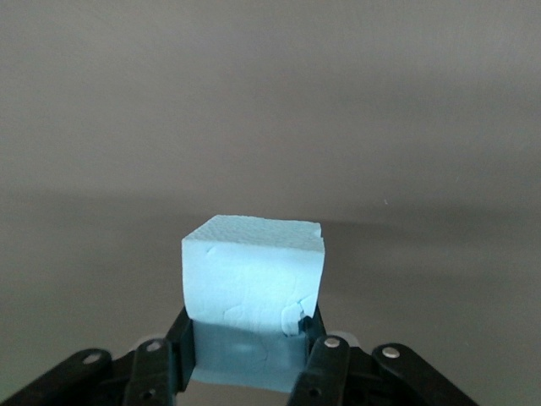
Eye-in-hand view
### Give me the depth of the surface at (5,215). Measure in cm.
29.7 cm

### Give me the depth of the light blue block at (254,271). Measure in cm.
13.1 cm

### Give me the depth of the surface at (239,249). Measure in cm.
13.0 cm

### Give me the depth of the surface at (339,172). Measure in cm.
27.5 cm

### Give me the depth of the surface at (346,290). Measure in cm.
30.3 cm

